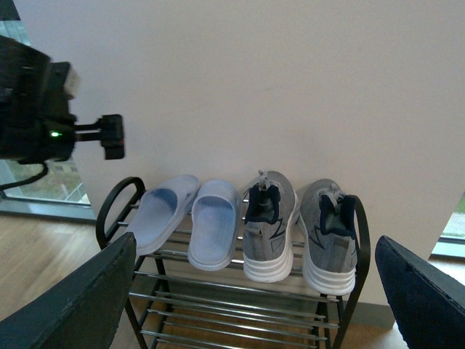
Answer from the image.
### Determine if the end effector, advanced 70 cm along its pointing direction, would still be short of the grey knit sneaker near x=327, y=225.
No.

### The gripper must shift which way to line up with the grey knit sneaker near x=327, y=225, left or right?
Right.

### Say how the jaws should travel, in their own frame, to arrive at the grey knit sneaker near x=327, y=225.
Right: 14.1 cm, down: 22.5 cm and forward: 28.3 cm.

